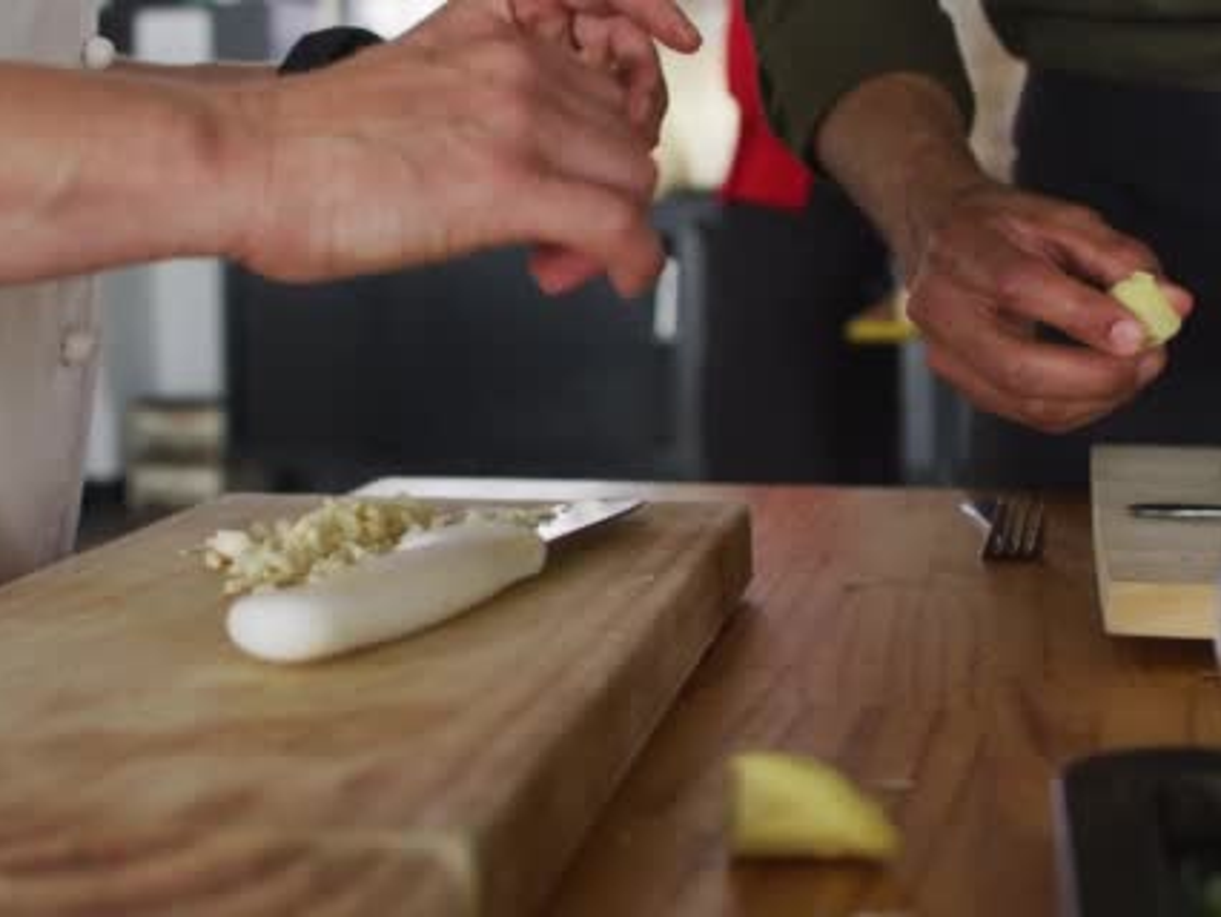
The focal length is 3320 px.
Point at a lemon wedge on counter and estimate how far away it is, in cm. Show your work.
Location: (803, 812)
Edge pixels: (732, 789), (901, 841)
Size in pixels = √((901 − 732)² + (841 − 789)²) = 177 px
True size ≈ 5.6 cm
Distance from the camera = focal length × true size / size in pixels = 3320 × 5.6 / 177 = 105.0 cm
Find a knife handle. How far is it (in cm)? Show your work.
Location: (388, 594)
Edge pixels: (236, 643), (543, 543)
Size in pixels = √((543 − 236)² + (643 − 543)²) = 323 px
True size ≈ 11.4 cm
Distance from the camera = focal length × true size / size in pixels = 3320 × 11.4 / 323 = 117.2 cm
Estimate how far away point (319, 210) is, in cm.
109.8
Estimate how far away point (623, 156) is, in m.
1.16
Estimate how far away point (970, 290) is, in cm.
149.8
